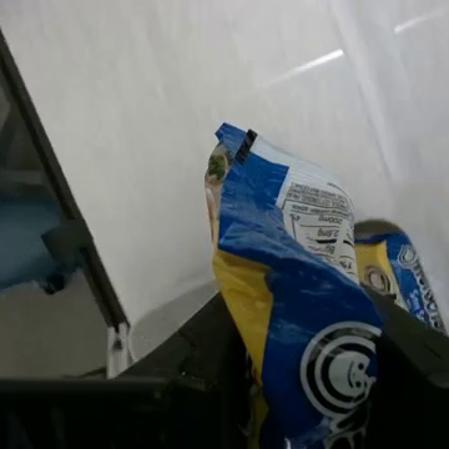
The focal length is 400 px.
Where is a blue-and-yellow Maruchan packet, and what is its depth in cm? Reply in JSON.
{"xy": [301, 307], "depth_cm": 7.4}
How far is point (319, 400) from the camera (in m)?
0.071
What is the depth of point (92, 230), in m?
0.342
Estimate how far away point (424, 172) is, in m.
0.317
